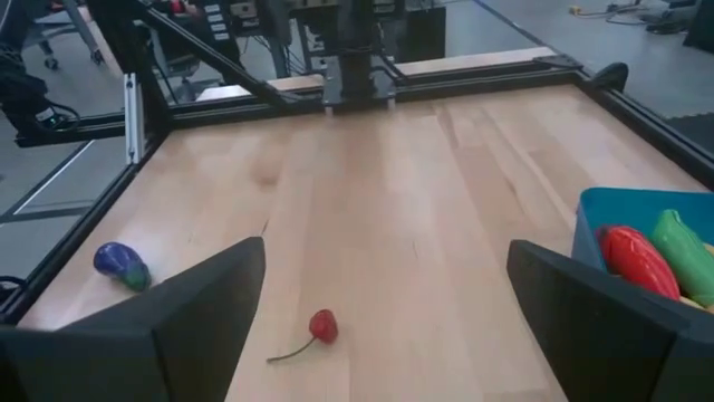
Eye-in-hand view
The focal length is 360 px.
Should a hand pushing the green pod at pixel 677,243 toward the gripper rest on its left side, camera's view?
=> no
To keep clear of the green pod at pixel 677,243, should the operator jog the gripper to the left or right, as seen in the camera image?
=> left
If a robot misplaced the stem at pixel 273,359 onto the red pepper at pixel 630,255's location, which direction in the image fixes it, left or right?
=> left
Which way, left or right, should you tell someone standing in front of the camera and facing it to turn so the red pepper at pixel 630,255 is straight ahead?
=> left
A curtain is lowered over the photo from its top edge. Which of the stem at pixel 273,359 or the red pepper at pixel 630,255 gets covered first?
=> the red pepper
With a dark bar growing down from the image's top, would the stem at pixel 273,359 stay uncovered longer than the green pod at pixel 677,243?
=> yes
